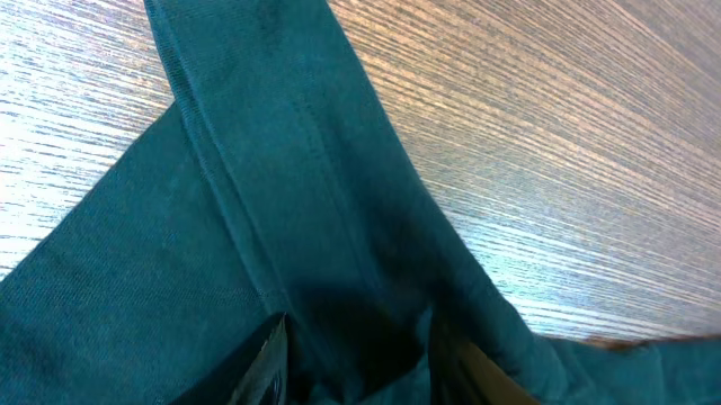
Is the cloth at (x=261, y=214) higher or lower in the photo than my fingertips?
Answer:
higher
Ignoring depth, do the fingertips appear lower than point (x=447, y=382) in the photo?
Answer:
no
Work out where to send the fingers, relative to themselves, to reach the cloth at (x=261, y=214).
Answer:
left: 0.026 m, up: 0.026 m, forward: 0.017 m
